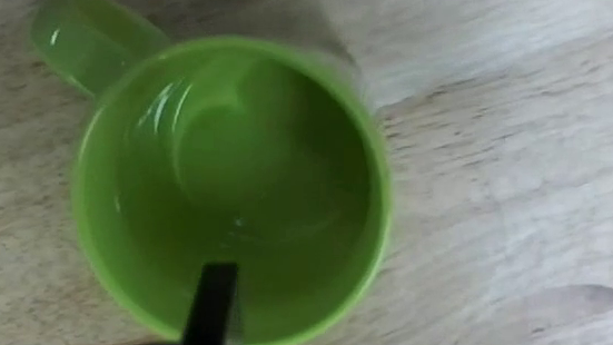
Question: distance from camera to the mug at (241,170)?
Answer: ~30.2 cm

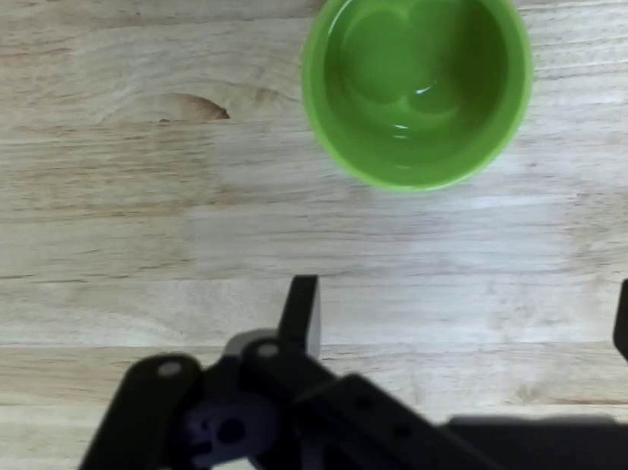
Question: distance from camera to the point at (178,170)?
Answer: ~33.7 cm

